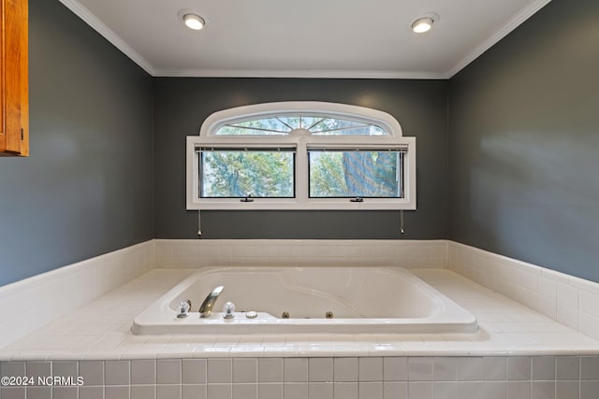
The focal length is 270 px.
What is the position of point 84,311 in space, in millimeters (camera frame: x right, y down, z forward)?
(-1109, 580, 1412)

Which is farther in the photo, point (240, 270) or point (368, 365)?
point (240, 270)

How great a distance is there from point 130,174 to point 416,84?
2.33 m

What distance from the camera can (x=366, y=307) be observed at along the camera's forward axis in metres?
2.04

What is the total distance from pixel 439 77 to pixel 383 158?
79cm

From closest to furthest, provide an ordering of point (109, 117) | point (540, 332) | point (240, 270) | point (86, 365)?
point (86, 365) → point (540, 332) → point (109, 117) → point (240, 270)

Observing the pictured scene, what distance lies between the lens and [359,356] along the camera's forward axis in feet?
3.34

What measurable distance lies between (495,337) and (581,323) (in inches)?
16.4

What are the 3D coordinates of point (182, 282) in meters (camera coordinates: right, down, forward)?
(-0.76, 0.54, 1.77)

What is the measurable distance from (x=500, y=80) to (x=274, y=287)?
2044 mm

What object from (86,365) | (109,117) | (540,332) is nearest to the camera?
(86,365)

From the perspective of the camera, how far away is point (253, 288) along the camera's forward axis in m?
2.08

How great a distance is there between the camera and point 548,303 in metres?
1.34

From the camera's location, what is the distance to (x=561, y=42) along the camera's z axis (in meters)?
1.30

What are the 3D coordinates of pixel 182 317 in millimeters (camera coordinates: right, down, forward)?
(-520, 526, 1221)

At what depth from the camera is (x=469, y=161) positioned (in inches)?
78.9

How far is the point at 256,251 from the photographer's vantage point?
7.34ft

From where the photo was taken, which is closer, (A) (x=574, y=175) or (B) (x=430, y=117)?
(A) (x=574, y=175)

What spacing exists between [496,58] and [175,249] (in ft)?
8.72

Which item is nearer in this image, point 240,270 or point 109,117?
point 109,117

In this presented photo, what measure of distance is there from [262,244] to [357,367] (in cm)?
135

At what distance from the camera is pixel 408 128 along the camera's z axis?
2262mm

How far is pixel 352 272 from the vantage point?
6.95ft
